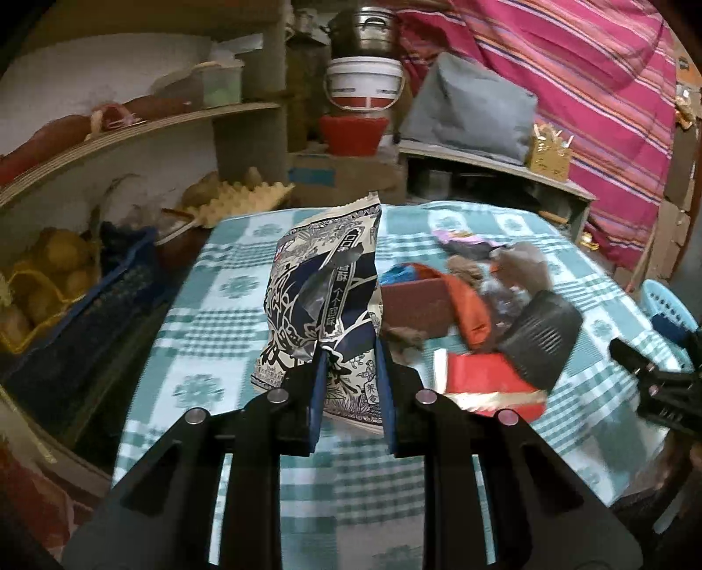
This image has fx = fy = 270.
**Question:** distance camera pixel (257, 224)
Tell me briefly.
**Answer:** The z-distance from the camera to pixel (257, 224) is 45.3 cm.

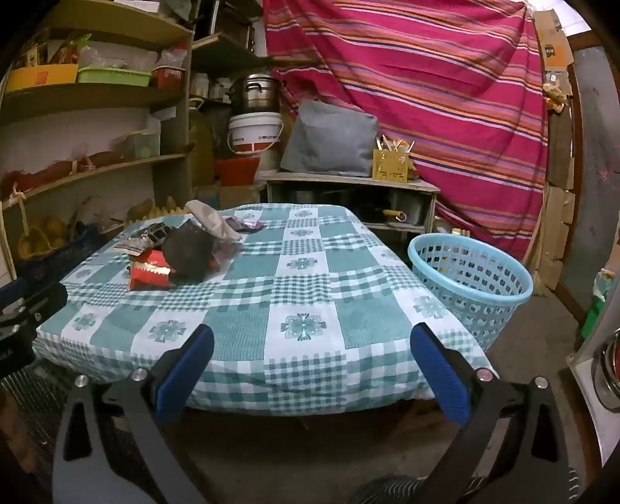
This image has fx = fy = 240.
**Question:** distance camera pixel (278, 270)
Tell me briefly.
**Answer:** The z-distance from the camera to pixel (278, 270) is 36.5 cm.

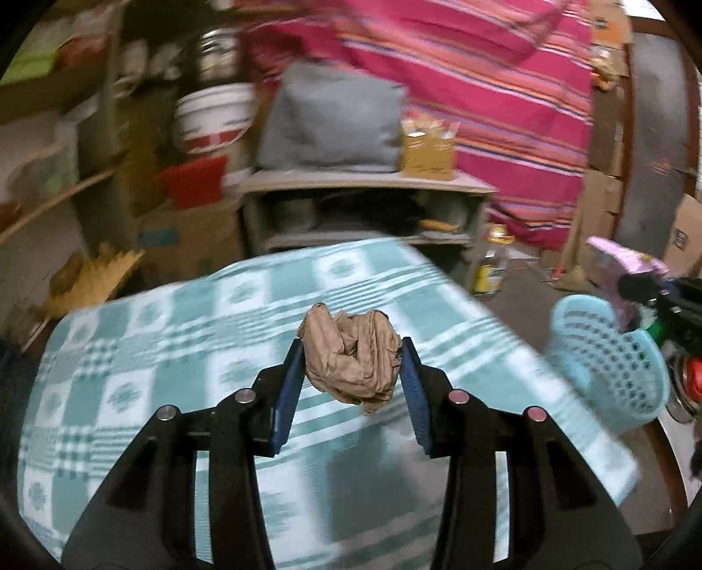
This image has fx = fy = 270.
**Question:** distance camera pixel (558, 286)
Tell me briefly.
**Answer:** The z-distance from the camera to pixel (558, 286) is 124.0 cm.

